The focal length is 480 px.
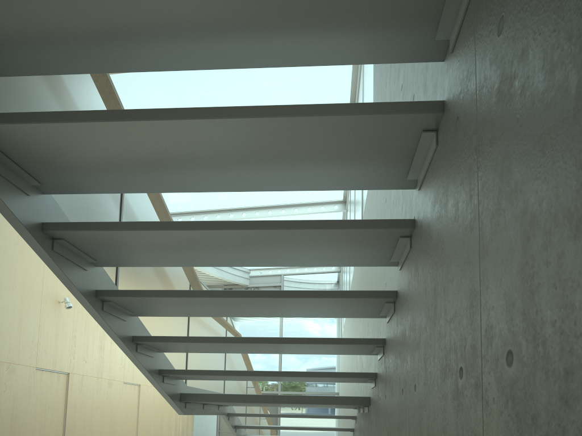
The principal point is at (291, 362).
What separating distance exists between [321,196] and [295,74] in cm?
404

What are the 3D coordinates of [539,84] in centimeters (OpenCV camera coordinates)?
(39, -44, 76)

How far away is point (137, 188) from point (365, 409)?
283 centimetres

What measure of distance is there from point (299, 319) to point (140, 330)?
13.0 m

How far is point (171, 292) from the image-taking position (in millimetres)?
2423

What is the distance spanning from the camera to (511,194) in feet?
2.86

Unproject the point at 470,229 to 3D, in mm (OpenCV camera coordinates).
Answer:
(418, -311, 1125)

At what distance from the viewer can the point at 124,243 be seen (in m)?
2.11

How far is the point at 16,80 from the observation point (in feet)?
6.08

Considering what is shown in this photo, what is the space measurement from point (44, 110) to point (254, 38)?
1.17m

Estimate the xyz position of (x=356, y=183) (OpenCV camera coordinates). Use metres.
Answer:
(0.25, -0.68, 1.84)

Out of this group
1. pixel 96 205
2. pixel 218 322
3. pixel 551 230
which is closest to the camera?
pixel 551 230

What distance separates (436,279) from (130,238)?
1.29m

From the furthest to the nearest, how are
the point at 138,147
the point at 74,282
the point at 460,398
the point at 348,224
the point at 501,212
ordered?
the point at 74,282, the point at 348,224, the point at 138,147, the point at 460,398, the point at 501,212

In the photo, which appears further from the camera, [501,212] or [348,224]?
[348,224]

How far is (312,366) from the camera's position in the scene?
15.7m

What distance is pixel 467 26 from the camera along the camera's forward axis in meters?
1.17

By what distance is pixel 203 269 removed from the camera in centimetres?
1403

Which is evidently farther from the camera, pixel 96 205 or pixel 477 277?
pixel 96 205

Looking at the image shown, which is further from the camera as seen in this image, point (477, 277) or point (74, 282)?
point (74, 282)

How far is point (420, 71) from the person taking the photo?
1790 millimetres

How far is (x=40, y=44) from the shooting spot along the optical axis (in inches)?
54.6

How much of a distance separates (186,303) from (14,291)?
17.6 feet
